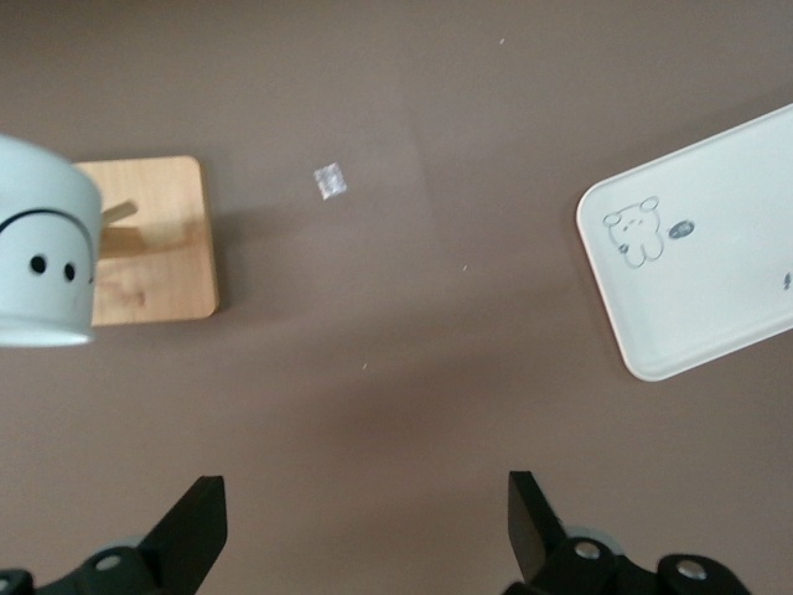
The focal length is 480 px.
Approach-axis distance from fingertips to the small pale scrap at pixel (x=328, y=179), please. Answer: 33.2 centimeters
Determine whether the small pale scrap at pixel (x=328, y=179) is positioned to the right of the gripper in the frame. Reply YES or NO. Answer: NO
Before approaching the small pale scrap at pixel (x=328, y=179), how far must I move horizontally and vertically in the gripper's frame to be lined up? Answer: 6.2 centimeters left, then 15.8 centimeters up
